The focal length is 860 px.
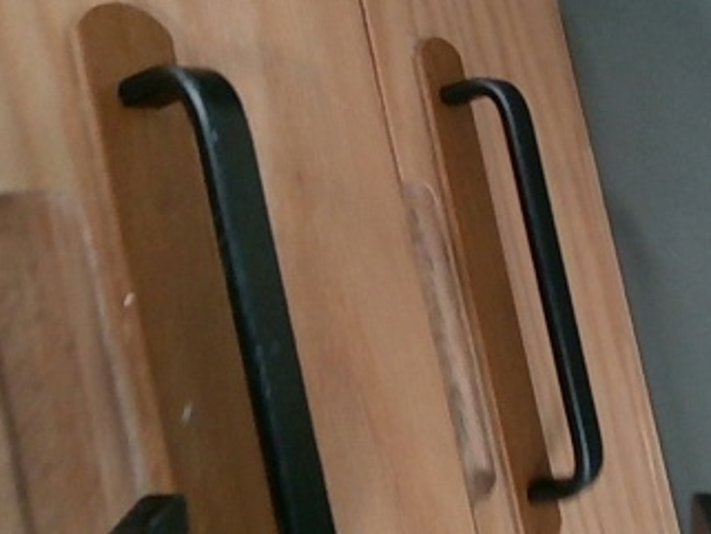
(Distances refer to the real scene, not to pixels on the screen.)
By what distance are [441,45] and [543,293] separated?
10.8 cm

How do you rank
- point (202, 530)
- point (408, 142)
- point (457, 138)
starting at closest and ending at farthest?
point (202, 530) → point (408, 142) → point (457, 138)

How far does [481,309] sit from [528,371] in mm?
39

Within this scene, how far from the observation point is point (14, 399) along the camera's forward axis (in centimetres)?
19.7

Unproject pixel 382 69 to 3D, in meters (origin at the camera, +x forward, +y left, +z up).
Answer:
(0.310, -0.010, 0.072)

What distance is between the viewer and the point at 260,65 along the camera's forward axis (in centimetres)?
26.5

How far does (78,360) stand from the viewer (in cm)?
20.8

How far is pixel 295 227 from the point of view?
26.6cm

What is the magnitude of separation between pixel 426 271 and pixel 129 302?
12.3 centimetres

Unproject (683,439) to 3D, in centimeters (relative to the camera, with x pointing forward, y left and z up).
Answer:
(42.8, -16.9, -9.0)

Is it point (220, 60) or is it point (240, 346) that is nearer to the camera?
point (240, 346)

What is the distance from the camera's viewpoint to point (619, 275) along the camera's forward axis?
0.437 meters

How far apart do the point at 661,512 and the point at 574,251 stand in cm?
14.4

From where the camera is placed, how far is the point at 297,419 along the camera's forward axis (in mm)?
210

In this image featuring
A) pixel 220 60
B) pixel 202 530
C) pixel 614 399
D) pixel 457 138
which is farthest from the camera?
pixel 614 399

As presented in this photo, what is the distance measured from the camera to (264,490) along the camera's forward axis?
8.78 inches

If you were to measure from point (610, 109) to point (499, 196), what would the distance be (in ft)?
0.376

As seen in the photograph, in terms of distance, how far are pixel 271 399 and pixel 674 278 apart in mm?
282

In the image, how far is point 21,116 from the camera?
20.5cm

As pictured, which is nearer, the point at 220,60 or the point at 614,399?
the point at 220,60

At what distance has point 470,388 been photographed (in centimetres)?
31.8

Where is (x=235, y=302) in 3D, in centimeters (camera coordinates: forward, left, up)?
(20.3, 2.7, -0.8)

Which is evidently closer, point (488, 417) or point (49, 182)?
point (49, 182)
